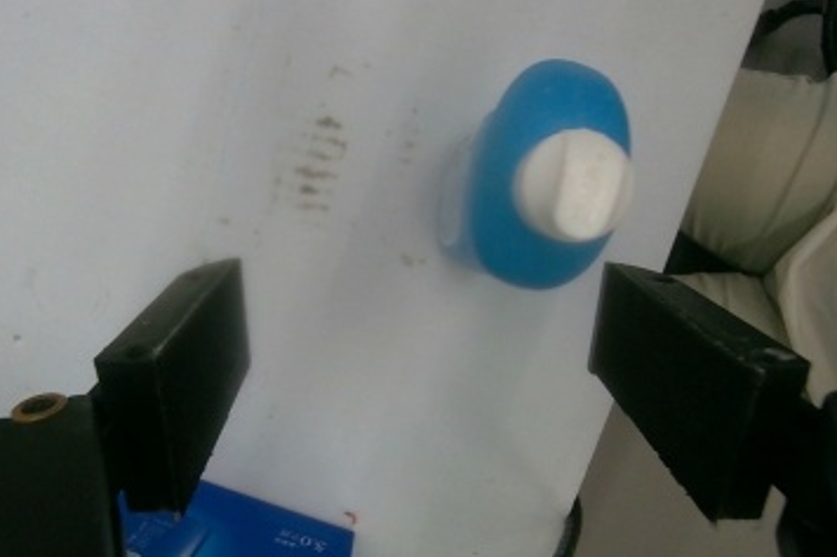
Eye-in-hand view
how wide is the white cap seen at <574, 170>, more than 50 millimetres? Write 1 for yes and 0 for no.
0

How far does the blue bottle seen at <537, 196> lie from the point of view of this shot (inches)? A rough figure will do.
From the viewpoint of this photo, the blue bottle seen at <537, 196> is 6 inches away.

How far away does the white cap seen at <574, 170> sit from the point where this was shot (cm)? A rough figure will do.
The white cap seen at <574, 170> is at a depth of 14 centimetres.

